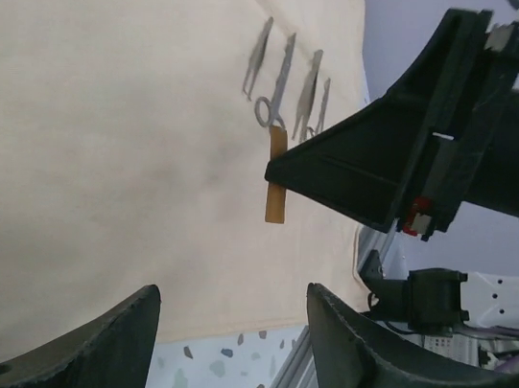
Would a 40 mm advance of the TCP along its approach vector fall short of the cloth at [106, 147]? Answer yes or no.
yes
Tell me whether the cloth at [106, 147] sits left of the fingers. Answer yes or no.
yes
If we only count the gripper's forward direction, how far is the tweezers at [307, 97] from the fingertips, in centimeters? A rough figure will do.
~32 cm
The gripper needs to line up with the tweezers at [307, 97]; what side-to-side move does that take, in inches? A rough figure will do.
right: 3 in
